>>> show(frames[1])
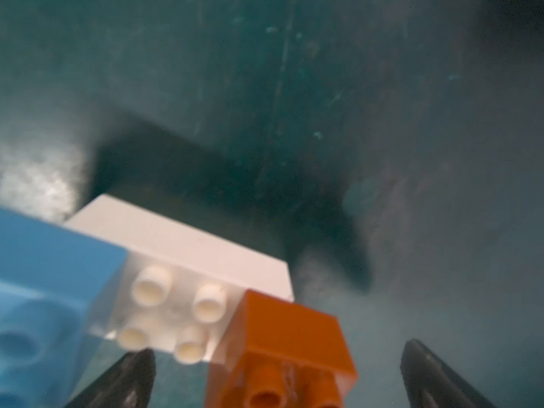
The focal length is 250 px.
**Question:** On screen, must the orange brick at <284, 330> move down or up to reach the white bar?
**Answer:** Up

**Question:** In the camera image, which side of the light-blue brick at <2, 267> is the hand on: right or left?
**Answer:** Right

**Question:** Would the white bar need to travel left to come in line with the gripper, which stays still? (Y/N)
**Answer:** N

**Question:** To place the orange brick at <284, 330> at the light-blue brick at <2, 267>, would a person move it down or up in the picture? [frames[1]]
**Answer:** Up

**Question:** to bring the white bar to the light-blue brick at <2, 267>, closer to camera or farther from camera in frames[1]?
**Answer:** Closer

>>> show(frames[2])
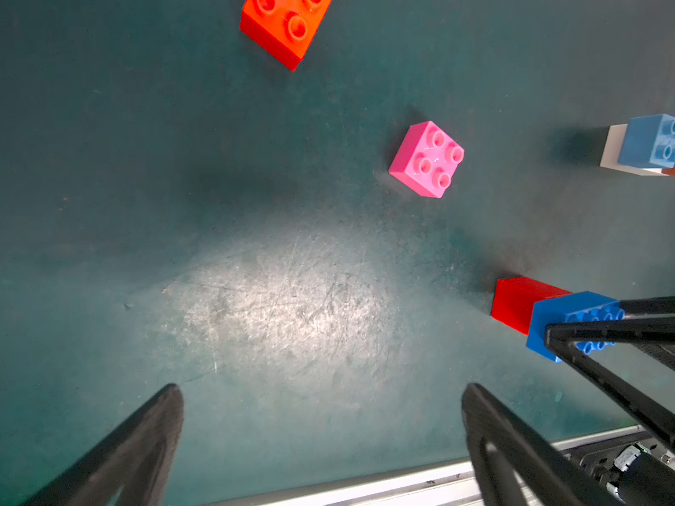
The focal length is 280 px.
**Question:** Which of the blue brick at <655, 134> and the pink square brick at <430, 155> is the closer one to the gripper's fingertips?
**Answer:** The pink square brick

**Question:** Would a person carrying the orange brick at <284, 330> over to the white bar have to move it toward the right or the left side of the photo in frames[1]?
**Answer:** Left

